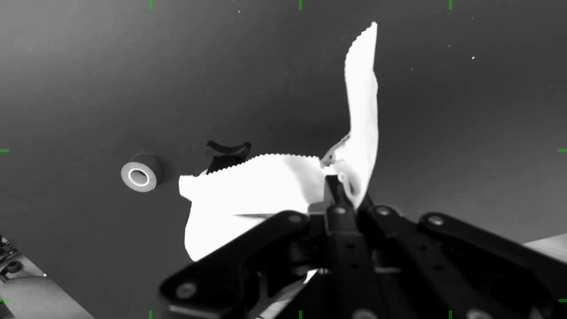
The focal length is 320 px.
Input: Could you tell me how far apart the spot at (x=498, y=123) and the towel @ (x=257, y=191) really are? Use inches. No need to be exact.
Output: A straight line from the spot at (x=498, y=123) to the towel @ (x=257, y=191) would be 15 inches long.
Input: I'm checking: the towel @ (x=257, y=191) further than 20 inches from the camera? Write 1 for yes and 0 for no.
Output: 0
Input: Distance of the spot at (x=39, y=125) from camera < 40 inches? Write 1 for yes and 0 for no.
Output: 1
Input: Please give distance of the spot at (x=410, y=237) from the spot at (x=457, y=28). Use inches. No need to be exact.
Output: distance from the spot at (x=410, y=237) to the spot at (x=457, y=28) is roughly 14 inches
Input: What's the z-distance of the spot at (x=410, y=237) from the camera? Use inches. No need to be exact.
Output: The estimated depth of the spot at (x=410, y=237) from the camera is 4 inches.
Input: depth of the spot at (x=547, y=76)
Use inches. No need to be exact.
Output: The spot at (x=547, y=76) appears at a camera distance of 15 inches.
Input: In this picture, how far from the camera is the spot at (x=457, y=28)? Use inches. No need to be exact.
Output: The camera depth at the spot at (x=457, y=28) is 14 inches.
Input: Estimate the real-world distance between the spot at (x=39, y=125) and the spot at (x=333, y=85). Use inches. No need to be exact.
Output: The Euclidean distance from the spot at (x=39, y=125) to the spot at (x=333, y=85) measures 17 inches.
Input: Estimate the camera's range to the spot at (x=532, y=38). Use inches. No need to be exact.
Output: The spot at (x=532, y=38) lies at roughly 15 inches from the camera.
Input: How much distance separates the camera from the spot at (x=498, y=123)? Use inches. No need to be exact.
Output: From the lens, the spot at (x=498, y=123) is about 17 inches away.
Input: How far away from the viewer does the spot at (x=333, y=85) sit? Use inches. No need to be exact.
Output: The camera sees the spot at (x=333, y=85) at a depth of 16 inches.
